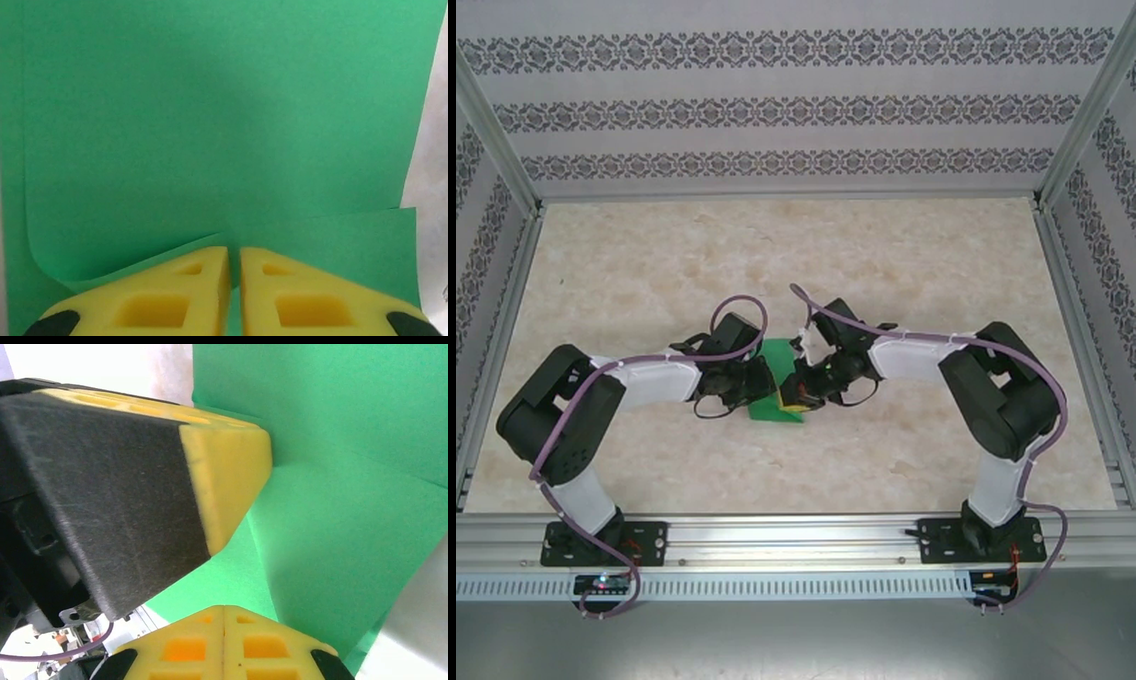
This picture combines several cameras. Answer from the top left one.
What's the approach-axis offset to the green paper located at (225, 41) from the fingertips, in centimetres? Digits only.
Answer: 0.7
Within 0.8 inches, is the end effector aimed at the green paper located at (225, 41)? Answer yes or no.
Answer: no
